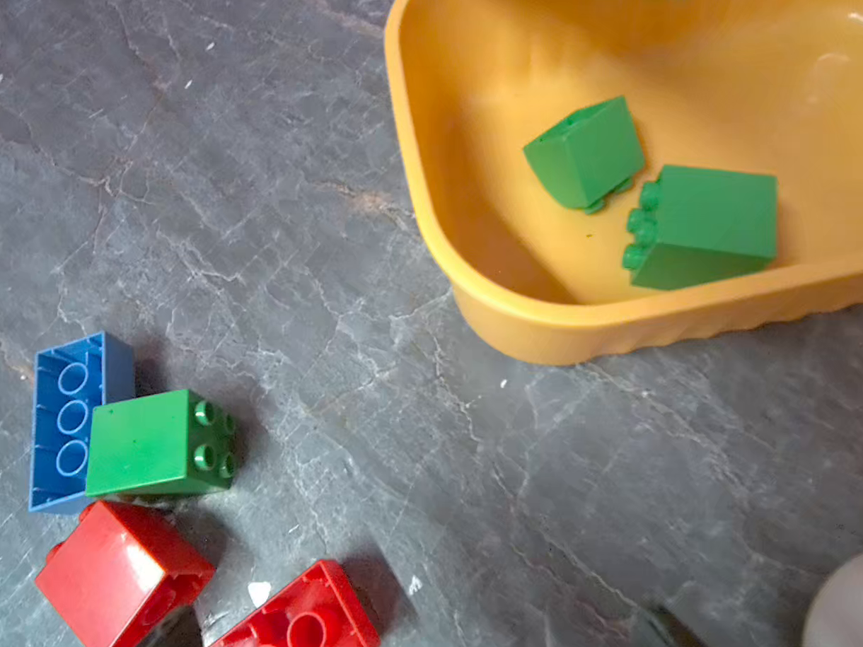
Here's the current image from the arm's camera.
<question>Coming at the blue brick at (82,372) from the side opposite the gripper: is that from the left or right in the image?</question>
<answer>left</answer>
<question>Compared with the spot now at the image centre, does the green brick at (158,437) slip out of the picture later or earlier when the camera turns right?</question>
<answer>earlier</answer>
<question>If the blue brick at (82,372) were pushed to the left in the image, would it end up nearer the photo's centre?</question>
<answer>no</answer>
